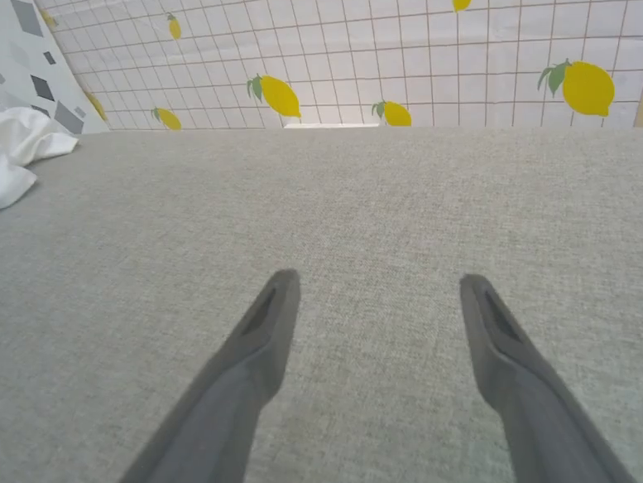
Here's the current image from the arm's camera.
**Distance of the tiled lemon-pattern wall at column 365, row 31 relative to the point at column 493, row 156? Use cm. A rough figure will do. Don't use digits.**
Sixty-one centimetres.

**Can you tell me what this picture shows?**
Two grey gripper fingers reach over an empty grey surface, with a white lemon-patterned backdrop behind it and some white cloth at the left edge.

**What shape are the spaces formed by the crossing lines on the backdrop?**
They are roughly square.

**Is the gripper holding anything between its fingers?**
No, there is nothing between the fingers.

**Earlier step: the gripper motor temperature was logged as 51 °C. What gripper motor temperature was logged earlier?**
51 °C

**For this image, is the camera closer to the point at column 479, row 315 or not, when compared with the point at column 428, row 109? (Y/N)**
Y.

